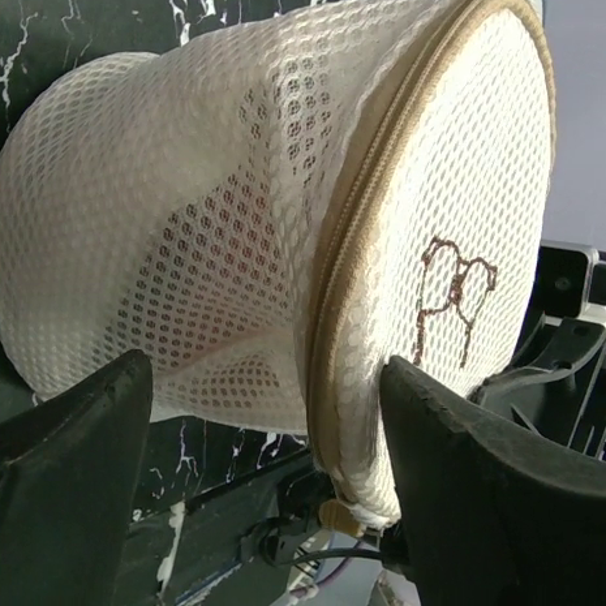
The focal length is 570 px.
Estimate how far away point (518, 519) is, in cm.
6.8
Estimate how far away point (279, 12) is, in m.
0.317
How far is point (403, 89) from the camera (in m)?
0.116
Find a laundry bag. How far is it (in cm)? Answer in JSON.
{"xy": [269, 192], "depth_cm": 12.6}
